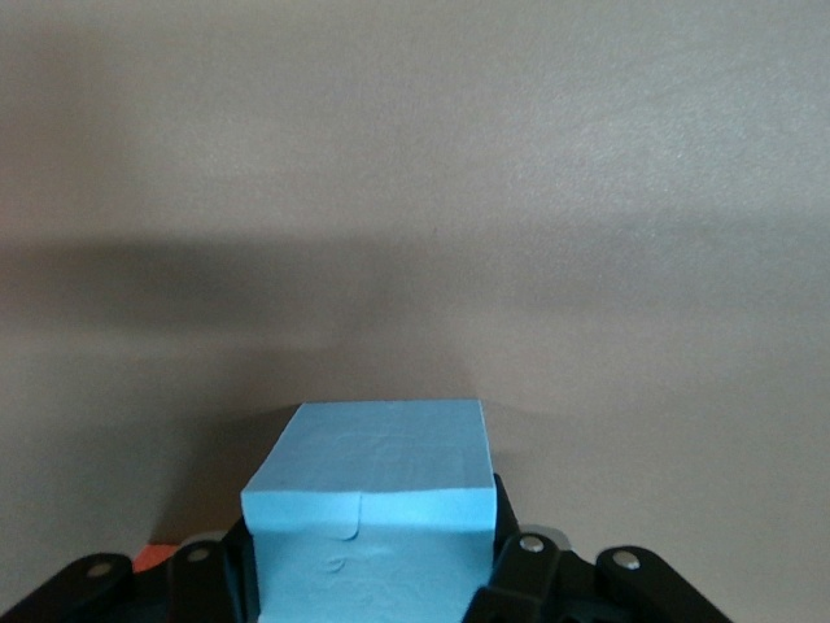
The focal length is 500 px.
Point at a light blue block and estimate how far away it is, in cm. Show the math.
Location: (370, 500)
Edges: (244, 511), (494, 511)
Apparent span = 494 - 244 = 250 px
Physical span ≈ 5.7 cm
Depth = focal length · physical span / apparent span = 500 · 5.7 / 250 = 11.4 cm
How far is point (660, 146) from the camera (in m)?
0.150
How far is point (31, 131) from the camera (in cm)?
15.6
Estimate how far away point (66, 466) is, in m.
0.178
